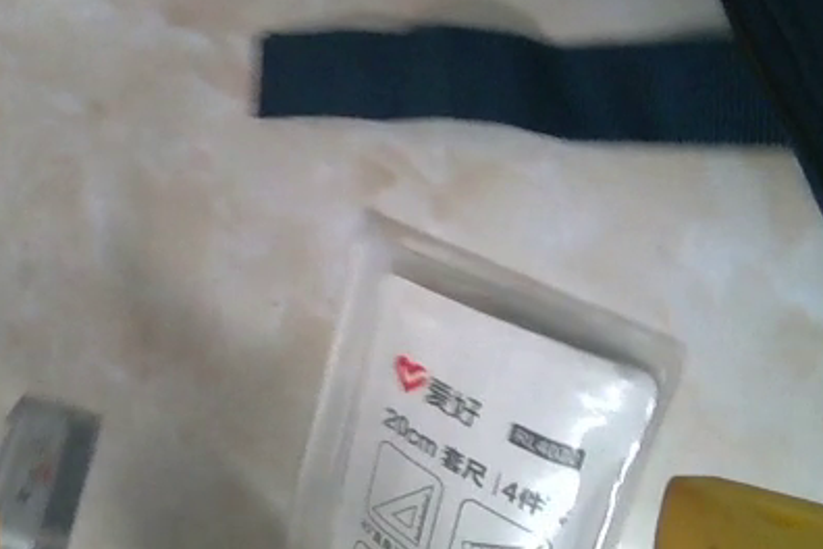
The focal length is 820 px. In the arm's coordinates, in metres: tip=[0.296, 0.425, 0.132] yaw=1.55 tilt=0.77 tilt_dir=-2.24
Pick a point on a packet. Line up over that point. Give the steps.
Packet: pixel (491, 408)
Spot straight below the gripper: (638, 356)
Offset right in the image ≈ -0.037 m
Offset up in the image ≈ -0.018 m
Image right, in the arm's axes = (cos(yaw), sin(yaw)) = (cos(1.55), sin(1.55)) = (0.021, 1.000)
Image up, in the arm's axes = (-sin(yaw), cos(yaw)) = (-1.000, 0.021)
Move = offset right × image right + offset up × image up = -0.037 × (0.021, 1.000) + (-0.018) × (-1.000, 0.021) = (0.017, -0.037) m
Target = tip + move = (0.296, 0.425) + (0.017, -0.037) = (0.313, 0.388) m
Length of the move = √(0.017² + (-0.037)²) = 0.041 m
Lined up before moving (within 0.02 m)? 0.041 ≥ 0.02, so no
